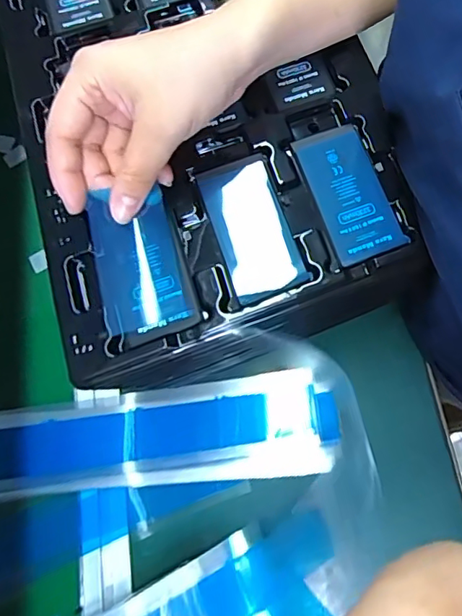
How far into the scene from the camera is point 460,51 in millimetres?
178

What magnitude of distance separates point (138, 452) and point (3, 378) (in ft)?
0.500

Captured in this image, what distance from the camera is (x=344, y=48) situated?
0.307 meters

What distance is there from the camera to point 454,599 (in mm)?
206

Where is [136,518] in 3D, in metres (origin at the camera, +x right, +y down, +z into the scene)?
(-0.076, 0.169, 0.536)

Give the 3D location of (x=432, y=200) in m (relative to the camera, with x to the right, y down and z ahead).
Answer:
(0.094, -0.050, 0.227)

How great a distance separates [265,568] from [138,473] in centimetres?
13.4

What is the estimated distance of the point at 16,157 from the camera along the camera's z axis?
1.962 ft

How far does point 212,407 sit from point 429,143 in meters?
0.373

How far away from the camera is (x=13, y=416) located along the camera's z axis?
55.4 centimetres

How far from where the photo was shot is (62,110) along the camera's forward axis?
0.259 m

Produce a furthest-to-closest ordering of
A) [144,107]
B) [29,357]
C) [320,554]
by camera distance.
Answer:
[29,357]
[320,554]
[144,107]

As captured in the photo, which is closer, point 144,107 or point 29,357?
point 144,107

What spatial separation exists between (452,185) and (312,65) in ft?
0.531

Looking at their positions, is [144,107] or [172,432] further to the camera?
[172,432]

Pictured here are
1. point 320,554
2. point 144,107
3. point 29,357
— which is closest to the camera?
point 144,107

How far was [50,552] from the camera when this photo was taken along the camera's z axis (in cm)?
54.3

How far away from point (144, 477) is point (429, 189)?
0.400 meters

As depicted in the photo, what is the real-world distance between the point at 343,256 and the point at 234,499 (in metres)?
0.298

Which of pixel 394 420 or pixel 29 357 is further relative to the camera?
pixel 29 357

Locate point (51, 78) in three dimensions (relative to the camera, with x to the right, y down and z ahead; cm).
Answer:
(-11.9, -15.4, 33.3)

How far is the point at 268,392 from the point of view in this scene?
1.745 ft

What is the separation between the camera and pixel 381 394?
50.7 cm
